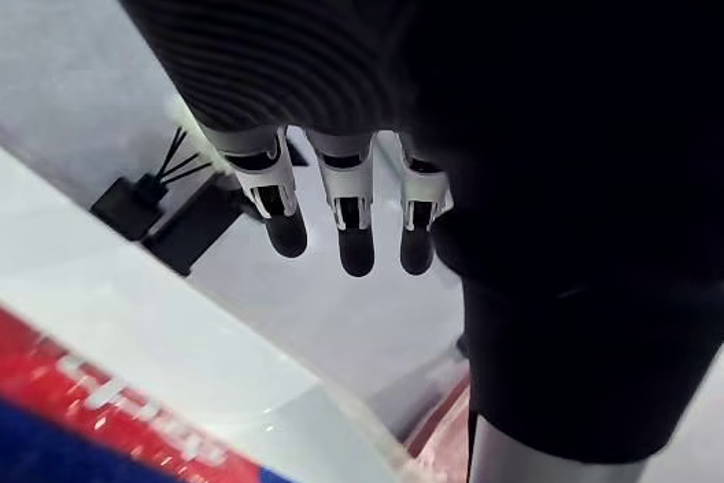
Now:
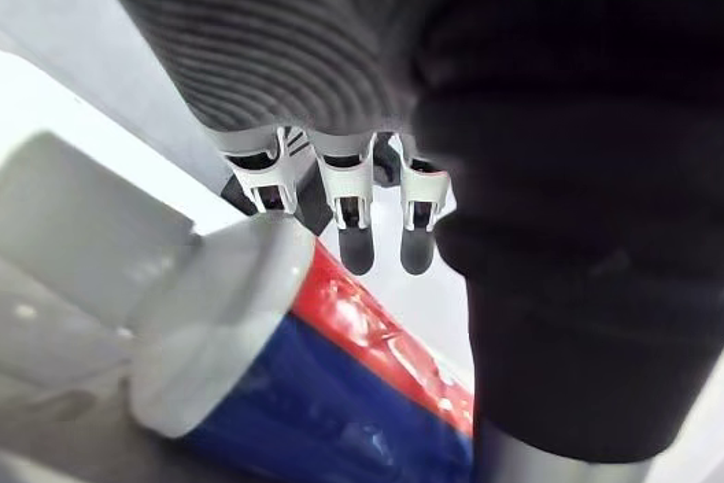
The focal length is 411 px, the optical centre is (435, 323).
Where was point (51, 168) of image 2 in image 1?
out of view
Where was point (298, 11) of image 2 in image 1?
on the gripper
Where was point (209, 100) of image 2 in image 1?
on the gripper
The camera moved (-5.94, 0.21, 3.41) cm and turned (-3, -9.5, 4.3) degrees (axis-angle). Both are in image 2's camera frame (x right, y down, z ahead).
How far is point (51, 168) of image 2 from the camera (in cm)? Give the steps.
Same point in image 1: out of view, so can't triangulate
Estimated depth ≈ 6.4 cm
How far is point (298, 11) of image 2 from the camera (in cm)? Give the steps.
Same point in image 1: it moves with the camera, so can't triangulate
Estimated depth ≈ 5.2 cm
